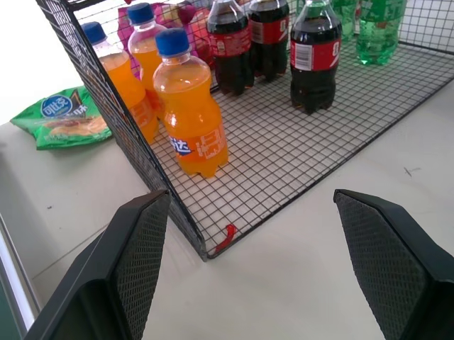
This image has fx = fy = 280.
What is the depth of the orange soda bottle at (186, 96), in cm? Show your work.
Real span ≈ 15.9 cm
Endpoints: (169, 29), (207, 176)
Span in the image = √((207 − 169)² + (176 − 29)²) = 152 px
Distance from the camera = focal length × real span / span in the image = 280 × 15.9 / 152 = 29.3 cm
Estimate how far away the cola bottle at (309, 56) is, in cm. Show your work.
Real span ≈ 5.7 cm
Endpoints: (290, 56), (338, 57)
Span in the image = √((338 − 290)² + (57 − 56)²) = 48 px
Distance from the camera = focal length × real span / span in the image = 280 × 5.7 / 48 = 33.2 cm
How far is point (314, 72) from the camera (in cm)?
33.9
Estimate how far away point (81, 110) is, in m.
0.471
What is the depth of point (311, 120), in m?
0.374
